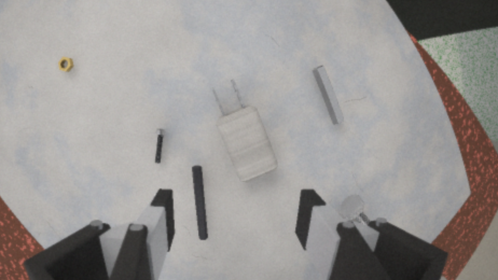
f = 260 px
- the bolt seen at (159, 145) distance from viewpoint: 15.6 cm.
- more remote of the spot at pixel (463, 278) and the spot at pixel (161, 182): The spot at pixel (463, 278).
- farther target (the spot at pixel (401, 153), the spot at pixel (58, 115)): The spot at pixel (401, 153).
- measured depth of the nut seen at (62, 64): 13.8 cm.
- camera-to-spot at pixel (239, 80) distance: 16.0 cm.
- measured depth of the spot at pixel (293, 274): 19.5 cm.
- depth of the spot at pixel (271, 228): 18.3 cm.
